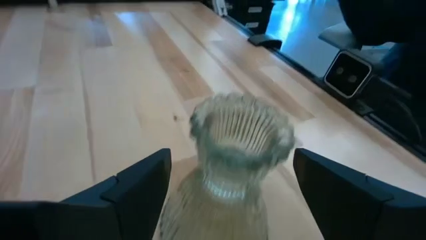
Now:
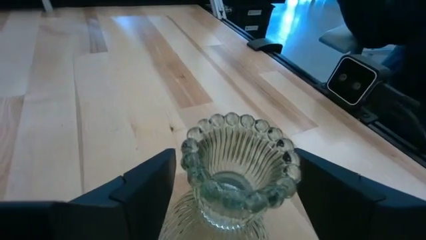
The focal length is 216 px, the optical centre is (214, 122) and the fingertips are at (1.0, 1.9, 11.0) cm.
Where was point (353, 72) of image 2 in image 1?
[349, 66]
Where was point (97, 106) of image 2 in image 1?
[104, 98]
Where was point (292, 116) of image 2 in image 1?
[291, 108]
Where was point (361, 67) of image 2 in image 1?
[357, 61]
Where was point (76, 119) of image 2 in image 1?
[85, 110]
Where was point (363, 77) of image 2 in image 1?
[358, 71]
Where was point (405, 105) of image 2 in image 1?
[400, 98]
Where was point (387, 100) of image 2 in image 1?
[382, 93]
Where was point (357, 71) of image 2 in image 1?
[353, 65]
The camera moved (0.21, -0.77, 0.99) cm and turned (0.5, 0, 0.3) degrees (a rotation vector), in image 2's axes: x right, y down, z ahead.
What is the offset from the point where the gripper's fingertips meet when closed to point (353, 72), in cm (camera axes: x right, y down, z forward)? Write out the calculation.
Same point in image 1: (349, 66)
Lens distortion: small
Corrected for the turn = (349, 66) rotated by (-0.5, 0, -0.3) degrees = (348, 67)
Disparity in x = 348 − 353 = -5 px, too small to triangulate
Depth ≈ 24.2 cm
Right of the camera = (x − centre x) × depth / focal length = (353 − 214) × 24.2 / 216 = 15.6 cm
Down from the camera = (y − centre y) × depth / focal length = (72 − 122) × 24.2 / 216 = -5.6 cm
From the fingertips = (right, down, depth) − fingertips = (15.6, -5.6, 24.2) − (1.0, 1.9, 11.0) = (14.6, -7.5, 13.2) cm
Between the fingers? no
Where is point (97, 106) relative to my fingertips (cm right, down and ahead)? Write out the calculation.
Same point in image 1: (104, 98)
Lens distortion: small
Corrected for the turn = (104, 98) rotated by (-0.5, 0, -0.3) degrees = (104, 100)
Disparity in x = 104 − 97 = 7 px, too small to triangulate
Depth ≈ 22.0 cm
Right of the camera = (x − centre x) × depth / focal length = (97 − 214) × 22.0 / 216 = -11.9 cm
Down from the camera = (y − centre y) × depth / focal length = (106 − 122) × 22.0 / 216 = -1.6 cm
From the fingertips = (right, down, depth) − fingertips = (-11.9, -1.6, 22.0) − (1.0, 1.9, 11.0) = (-12.9, -3.5, 11.0) cm
Between the fingers? no
